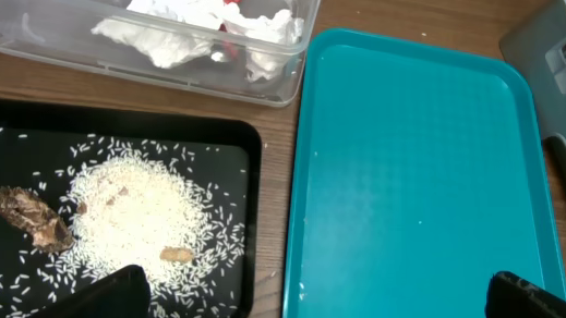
To bring the tool in line with the black tray at pixel x=55, y=125, nudge it left.
The straight-line distance between the gripper tips and the teal tray at pixel x=421, y=215 is 31.0 cm.
Looking down the gripper's axis, the fingertips are behind the black tray at pixel x=55, y=125 by 23.6 cm.
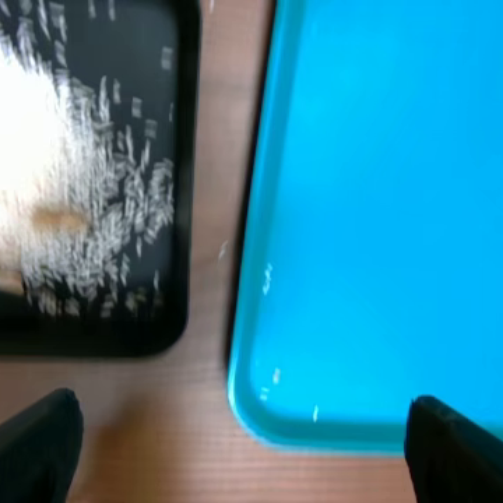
To bring the tool in line with the black tray at pixel x=115, y=46, nudge it left.
The straight-line distance between the gripper tips and the teal tray at pixel x=465, y=259 is 23.0 cm.
Looking down the gripper's axis, the fingertips are behind the black tray at pixel x=115, y=46 by 17.6 cm.
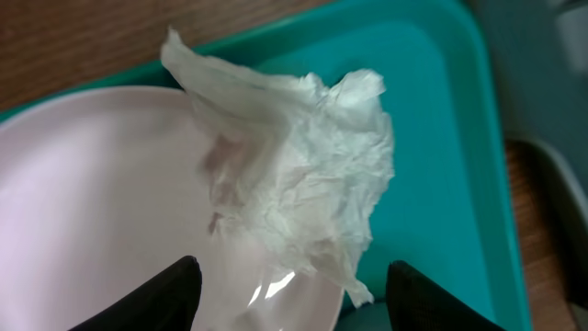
To bring the tool in line with the round plate at pixel x=107, y=211, nudge it left.
Looking down the gripper's axis, the fingertips are behind the round plate at pixel x=107, y=211 by 4.8 cm.
